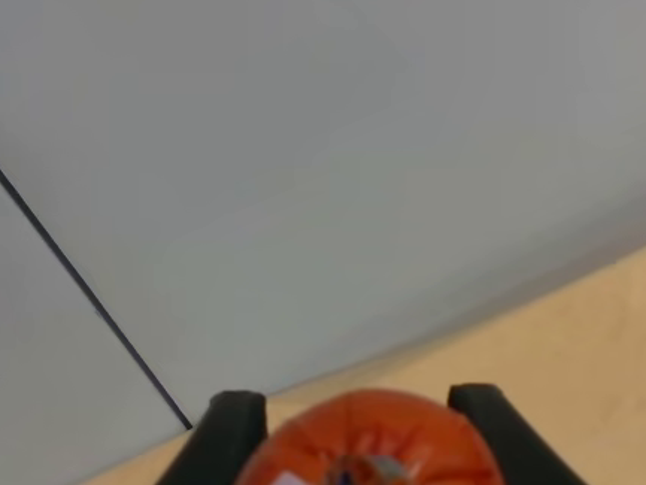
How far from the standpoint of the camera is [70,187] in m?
0.403

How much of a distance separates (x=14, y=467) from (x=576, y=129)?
0.354m

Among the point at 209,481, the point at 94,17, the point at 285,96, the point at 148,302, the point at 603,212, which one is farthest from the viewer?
the point at 603,212

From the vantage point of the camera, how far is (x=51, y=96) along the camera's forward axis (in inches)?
14.65

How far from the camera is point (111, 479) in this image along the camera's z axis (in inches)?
20.33

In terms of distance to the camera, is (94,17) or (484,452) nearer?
(484,452)

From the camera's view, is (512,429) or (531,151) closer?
(512,429)

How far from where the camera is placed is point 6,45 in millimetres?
353

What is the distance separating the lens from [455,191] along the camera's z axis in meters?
0.479

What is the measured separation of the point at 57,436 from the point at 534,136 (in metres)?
0.302

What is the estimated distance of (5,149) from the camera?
381 millimetres

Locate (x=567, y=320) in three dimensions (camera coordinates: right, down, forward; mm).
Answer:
(133, 42, 495)

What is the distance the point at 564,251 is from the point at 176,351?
0.232 meters

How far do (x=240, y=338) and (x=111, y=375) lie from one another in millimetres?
71

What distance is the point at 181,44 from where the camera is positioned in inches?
14.75

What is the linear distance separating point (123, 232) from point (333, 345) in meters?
0.155

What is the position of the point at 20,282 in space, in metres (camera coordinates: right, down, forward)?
(-0.140, 0.019, 0.426)

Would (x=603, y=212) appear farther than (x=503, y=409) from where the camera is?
Yes

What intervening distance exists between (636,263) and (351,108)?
196 millimetres

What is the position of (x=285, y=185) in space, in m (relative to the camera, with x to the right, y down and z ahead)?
(-0.018, -0.028, 0.440)

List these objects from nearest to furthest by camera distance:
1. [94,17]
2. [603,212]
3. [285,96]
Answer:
1. [94,17]
2. [285,96]
3. [603,212]

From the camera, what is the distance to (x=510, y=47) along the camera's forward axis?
0.427 m

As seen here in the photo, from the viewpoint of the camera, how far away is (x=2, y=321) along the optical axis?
438 millimetres
